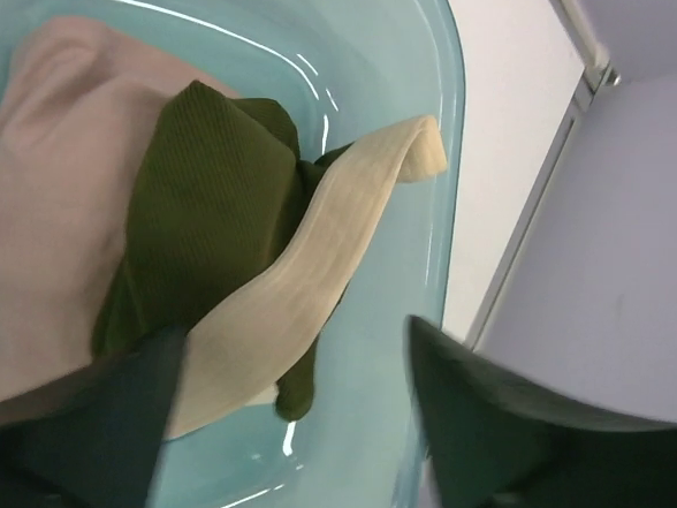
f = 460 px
Moving the cloth located at 225,188 away from the photo's centre by pulling: which side is the puller on, right or left? left
With sorted(objs, key=lambda o: -o.x), would the pink-mauve garment located at 90,88 appear after or before a detection at the image's centre column? after
